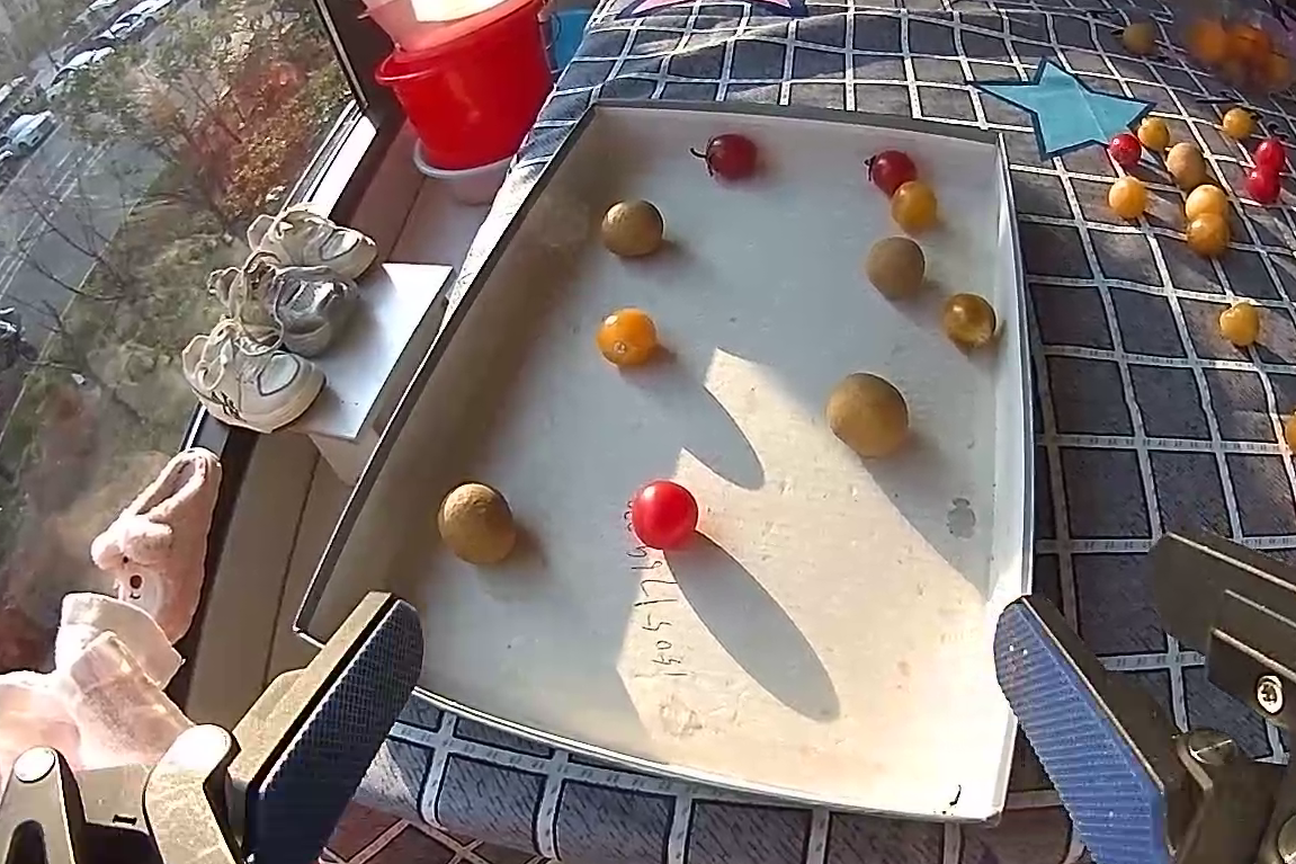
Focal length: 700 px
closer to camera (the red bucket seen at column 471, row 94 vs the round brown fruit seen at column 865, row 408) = The round brown fruit
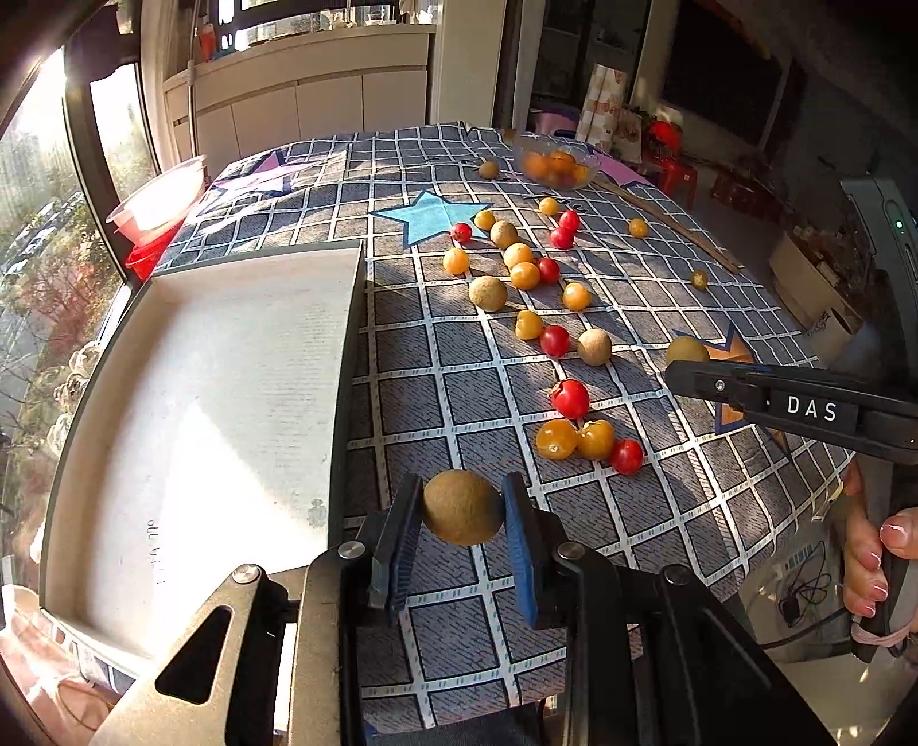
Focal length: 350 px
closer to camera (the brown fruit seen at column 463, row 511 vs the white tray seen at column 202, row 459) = The brown fruit
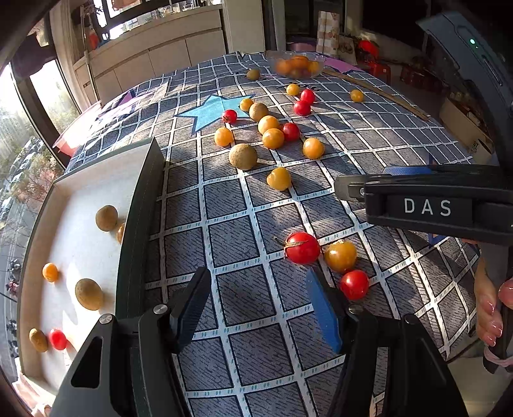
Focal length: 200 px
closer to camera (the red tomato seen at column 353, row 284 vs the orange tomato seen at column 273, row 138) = The red tomato
